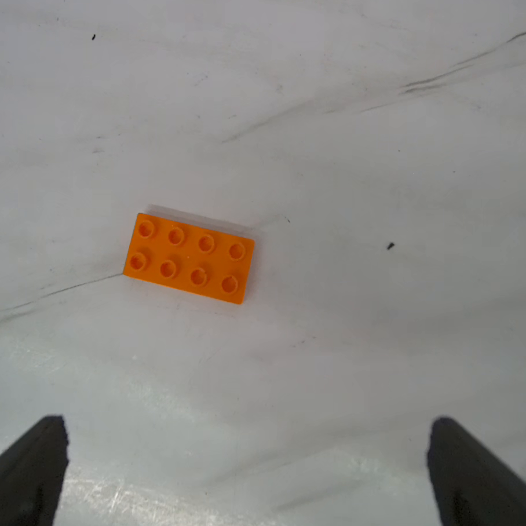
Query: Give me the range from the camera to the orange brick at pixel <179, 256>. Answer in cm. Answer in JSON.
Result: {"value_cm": 20.2}
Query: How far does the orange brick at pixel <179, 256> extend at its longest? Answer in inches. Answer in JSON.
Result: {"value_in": 2.5}
